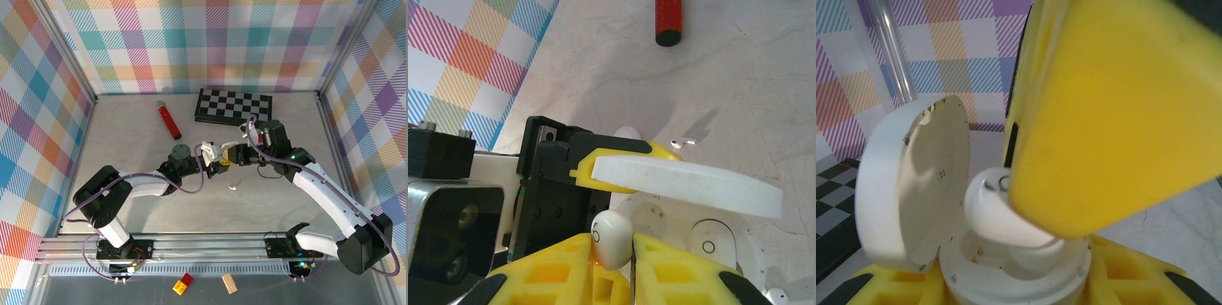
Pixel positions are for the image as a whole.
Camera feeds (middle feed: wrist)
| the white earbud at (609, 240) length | 2.0 cm. |
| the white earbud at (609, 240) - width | 1.3 cm. |
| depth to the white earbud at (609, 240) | 8.3 cm. |
